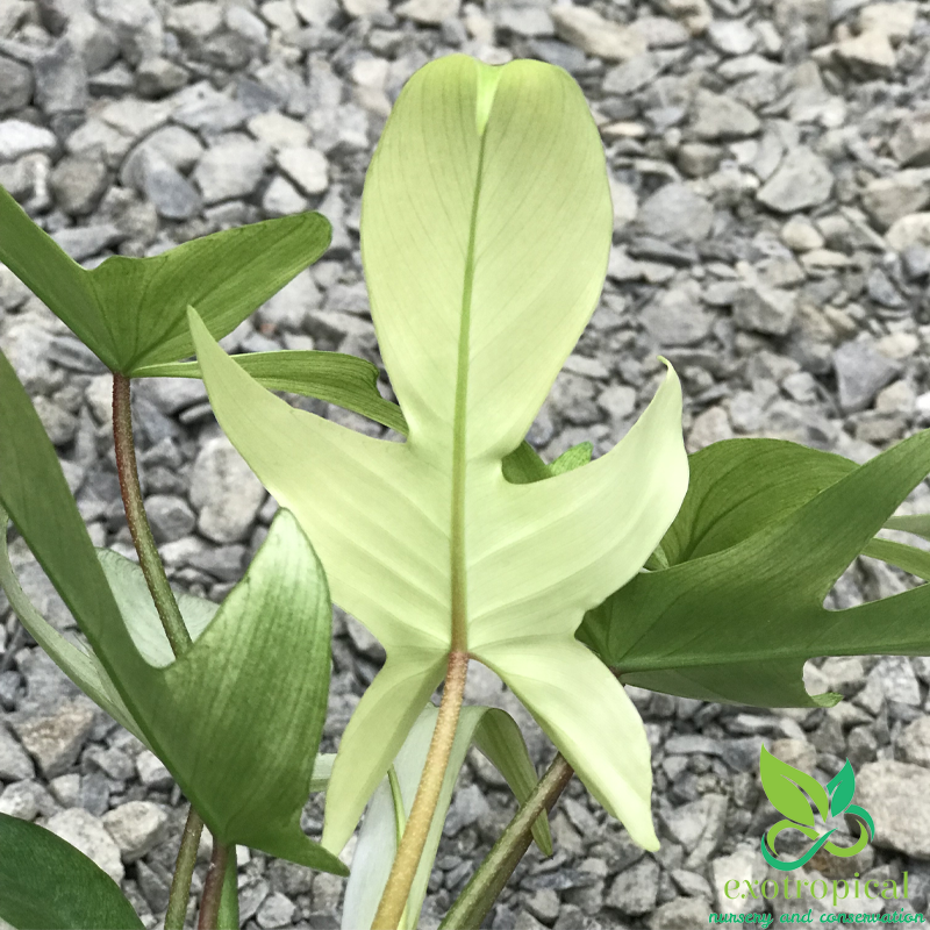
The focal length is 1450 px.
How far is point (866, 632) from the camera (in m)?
0.377
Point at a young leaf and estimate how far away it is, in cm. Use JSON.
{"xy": [470, 405], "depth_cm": 33.7}
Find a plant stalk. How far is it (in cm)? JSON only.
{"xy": [164, 609], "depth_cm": 39.9}
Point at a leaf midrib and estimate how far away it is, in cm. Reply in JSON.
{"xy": [459, 433], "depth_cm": 33.9}
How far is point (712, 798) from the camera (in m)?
0.628
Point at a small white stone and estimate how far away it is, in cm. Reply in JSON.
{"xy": [88, 838], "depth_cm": 55.1}
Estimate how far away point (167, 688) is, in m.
0.319
